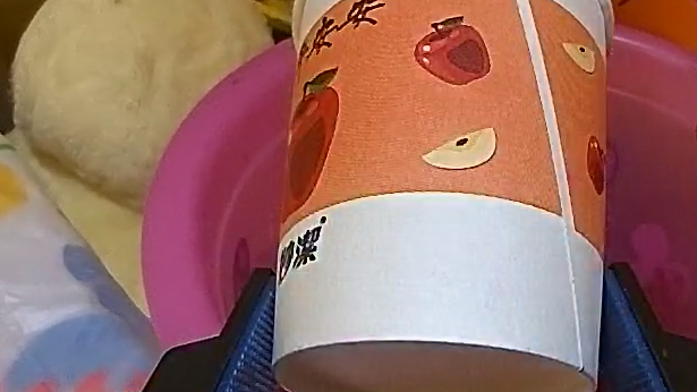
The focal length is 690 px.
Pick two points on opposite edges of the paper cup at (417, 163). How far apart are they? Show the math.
Actual size: about 5.3 cm
Edges: (287, 158), (603, 172)
Size in pixels = sqrt((603 - 287)^2 + (172 - 158)^2) = 316 px
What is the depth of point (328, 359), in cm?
9.6
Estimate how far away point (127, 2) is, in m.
0.298
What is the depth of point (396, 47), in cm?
11.3
